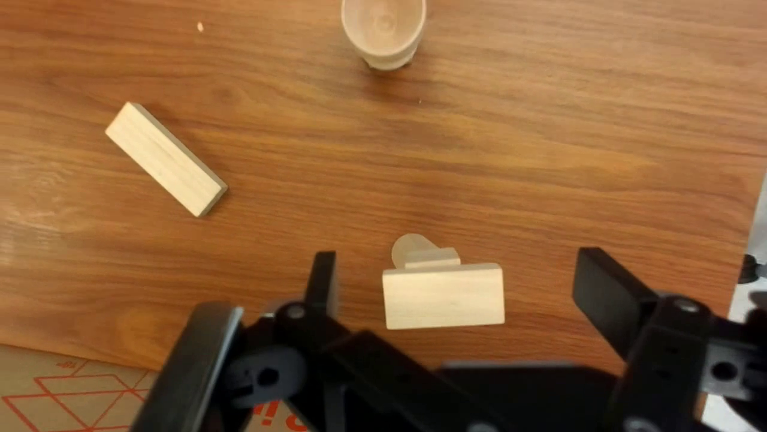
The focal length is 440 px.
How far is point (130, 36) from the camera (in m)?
0.329
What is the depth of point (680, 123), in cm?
30.9
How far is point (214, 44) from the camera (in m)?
0.325
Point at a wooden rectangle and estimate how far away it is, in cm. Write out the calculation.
Pixel: (136, 132)
Edges: (117, 114), (214, 203)
Size in the image = √((214 − 117)² + (203 − 114)²) = 132 px
Actual size ≈ 9.3 cm
Depth = focal length × actual size / size in the image = 440 × 9.3 / 132 = 31.0 cm
